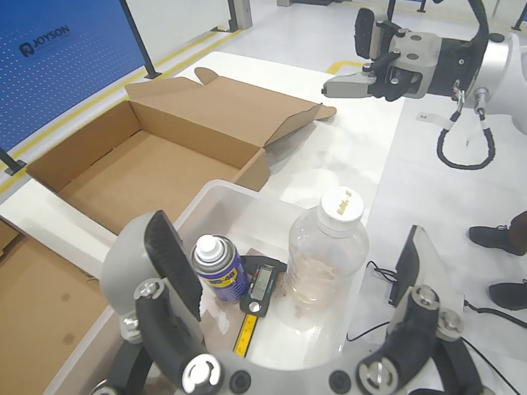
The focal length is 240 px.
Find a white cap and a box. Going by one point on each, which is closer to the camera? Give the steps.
White cap: at (341, 206), depth ≈ 15.6 cm
Box: at (152, 151), depth ≈ 45.8 cm
Comparison: 15.6 < 45.8
Answer: white cap
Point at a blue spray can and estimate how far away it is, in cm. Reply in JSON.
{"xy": [216, 259], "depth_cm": 21.5}
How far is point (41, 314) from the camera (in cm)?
28.2
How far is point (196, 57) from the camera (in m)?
2.521
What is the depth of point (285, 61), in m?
2.405
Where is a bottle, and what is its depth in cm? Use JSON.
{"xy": [328, 244], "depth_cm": 18.3}
